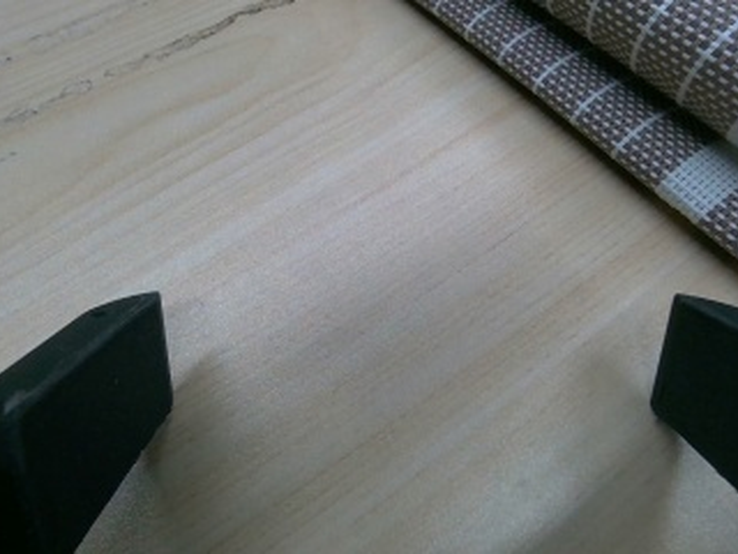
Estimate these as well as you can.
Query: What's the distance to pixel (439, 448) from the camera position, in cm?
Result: 9.3
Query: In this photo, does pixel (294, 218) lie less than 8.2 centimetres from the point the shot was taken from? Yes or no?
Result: no
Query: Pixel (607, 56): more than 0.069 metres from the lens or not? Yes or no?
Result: yes
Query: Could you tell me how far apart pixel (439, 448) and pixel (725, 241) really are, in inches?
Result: 2.9
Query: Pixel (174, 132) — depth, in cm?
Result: 12.7
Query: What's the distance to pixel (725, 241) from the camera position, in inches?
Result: 4.1
